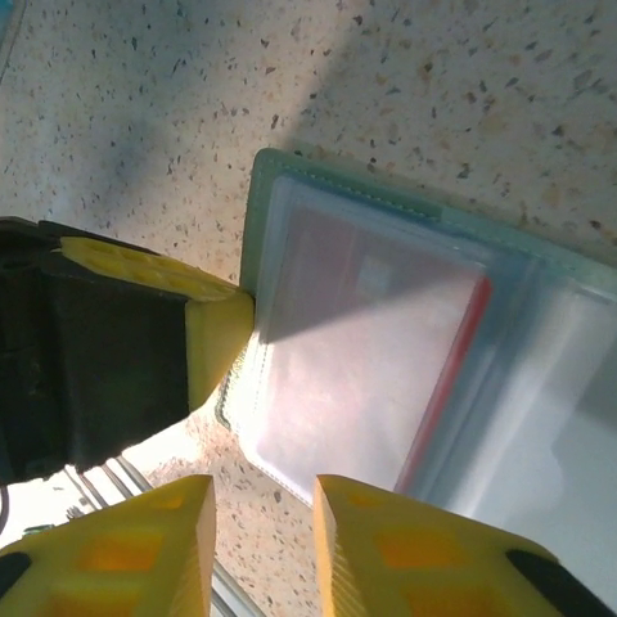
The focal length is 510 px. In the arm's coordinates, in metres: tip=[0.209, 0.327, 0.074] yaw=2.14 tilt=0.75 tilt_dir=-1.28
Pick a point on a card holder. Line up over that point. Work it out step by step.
Card holder: at (351, 183)
Where the gripper would land: (395, 407)
Gap right in the image ≈ -0.022 m
Gap up in the image ≈ 0.056 m
Image right, in the arm's axes = (cos(yaw), sin(yaw)) = (cos(2.14), sin(2.14)) = (-0.539, 0.842)
Image up, in the arm's axes = (-sin(yaw), cos(yaw)) = (-0.842, -0.539)
Move = gap right × image right + gap up × image up = -0.022 × (-0.539, 0.842) + 0.056 × (-0.842, -0.539) = (-0.035, -0.049) m
Goal = tip + move = (0.209, 0.327) + (-0.035, -0.049) = (0.174, 0.278) m
Distance to move = √((-0.035)² + (-0.049)²) = 0.060 m
Lined up before moving (within 0.02 m)? 0.060 ≥ 0.02, so no
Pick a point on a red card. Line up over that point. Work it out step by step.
Red card: at (447, 373)
Where the gripper would land: (395, 407)
Gap right in the image ≈ 0.013 m
Gap up in the image ≈ 0.013 m
Image right, in the arm's axes = (cos(yaw), sin(yaw)) = (cos(2.14), sin(2.14)) = (-0.539, 0.842)
Image up, in the arm's axes = (-sin(yaw), cos(yaw)) = (-0.842, -0.539)
Move = gap right × image right + gap up × image up = 0.013 × (-0.539, 0.842) + 0.013 × (-0.842, -0.539) = (-0.018, 0.004) m
Goal = tip + move = (0.209, 0.327) + (-0.018, 0.004) = (0.191, 0.331) m
Distance to move = √((-0.018)² + 0.004²) = 0.018 m
Lined up before moving (within 0.02 m)? 0.018 < 0.02, so yes
